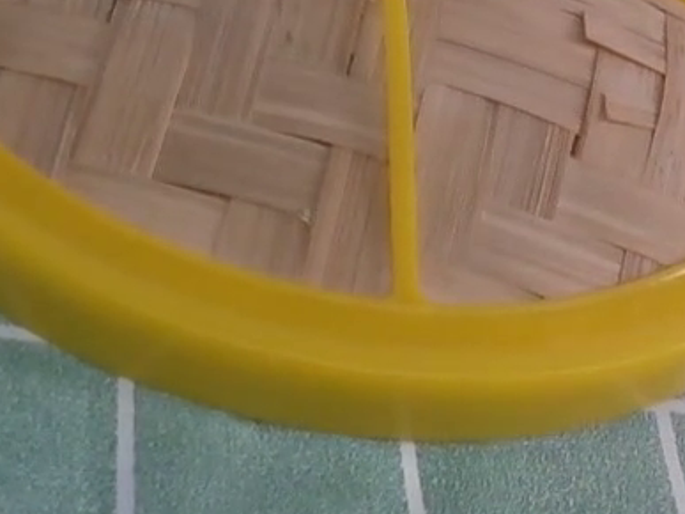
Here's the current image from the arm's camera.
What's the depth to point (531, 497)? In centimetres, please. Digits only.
25.9
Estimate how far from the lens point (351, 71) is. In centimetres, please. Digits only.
26.9
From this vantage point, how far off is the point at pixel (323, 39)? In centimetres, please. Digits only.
27.0
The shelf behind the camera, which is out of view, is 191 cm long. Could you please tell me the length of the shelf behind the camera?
The shelf behind the camera is 191 cm long.
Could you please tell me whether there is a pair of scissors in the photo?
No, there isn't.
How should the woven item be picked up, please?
Gently, by its rim.
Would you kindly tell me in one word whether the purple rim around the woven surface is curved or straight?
Curved, though it's yellow.
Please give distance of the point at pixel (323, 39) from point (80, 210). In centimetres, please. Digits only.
5.4
